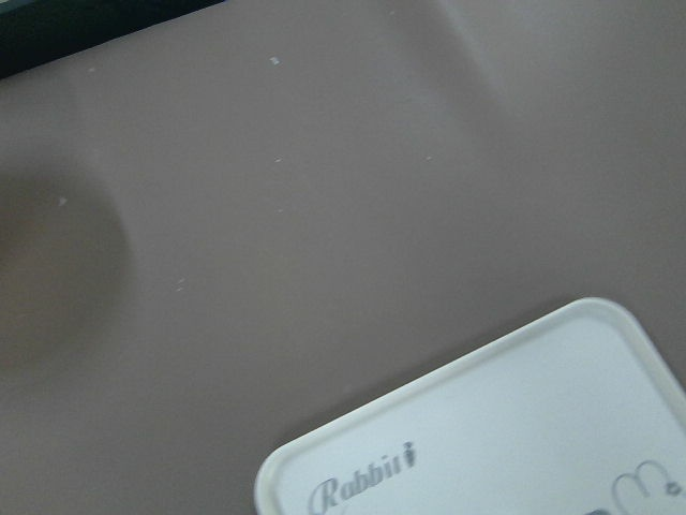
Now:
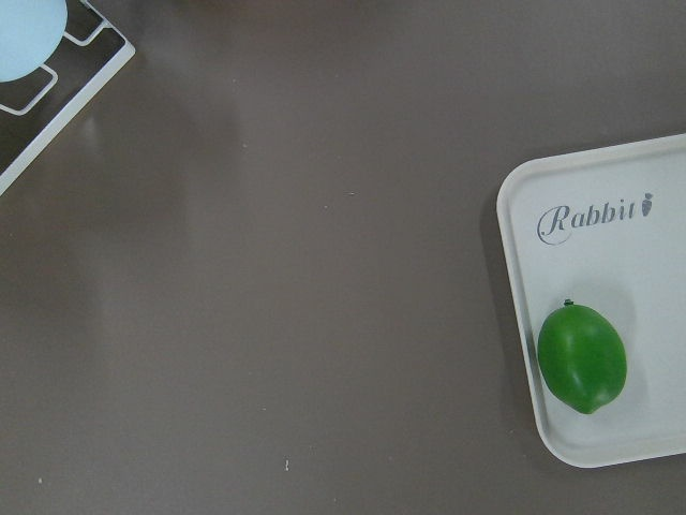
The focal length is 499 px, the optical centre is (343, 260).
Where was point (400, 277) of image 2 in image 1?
out of view
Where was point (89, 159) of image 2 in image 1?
out of view
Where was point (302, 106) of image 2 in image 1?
[153, 388]
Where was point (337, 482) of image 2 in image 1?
out of view
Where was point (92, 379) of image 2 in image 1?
out of view
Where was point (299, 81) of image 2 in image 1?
[144, 364]
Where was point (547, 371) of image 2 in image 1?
out of view
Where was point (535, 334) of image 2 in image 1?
out of view
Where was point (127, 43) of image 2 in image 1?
out of view
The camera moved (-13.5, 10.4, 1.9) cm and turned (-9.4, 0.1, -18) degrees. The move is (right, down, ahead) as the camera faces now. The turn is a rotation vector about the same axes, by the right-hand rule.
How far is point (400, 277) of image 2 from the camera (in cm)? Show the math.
Same point in image 1: out of view, so can't triangulate
Depth by eye ≈ 37.5 cm
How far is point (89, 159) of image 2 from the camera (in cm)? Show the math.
Same point in image 1: out of view, so can't triangulate
Depth by eye ≈ 39.1 cm
